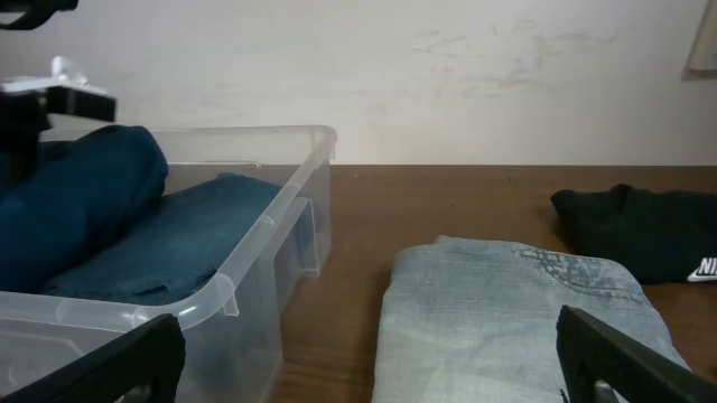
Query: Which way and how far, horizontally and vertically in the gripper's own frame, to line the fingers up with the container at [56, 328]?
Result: In the gripper frame, pointing the fingers straight at the container at [56, 328] calls for a shift of 16.4 centimeters to the left and 7.5 centimeters down.
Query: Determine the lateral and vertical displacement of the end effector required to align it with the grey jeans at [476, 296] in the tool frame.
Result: Move 9.0 centimeters to the right and 10.7 centimeters down.
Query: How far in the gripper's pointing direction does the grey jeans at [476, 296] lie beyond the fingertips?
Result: About 14.6 centimeters along the axis.
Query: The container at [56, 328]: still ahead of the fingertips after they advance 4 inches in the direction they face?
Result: no
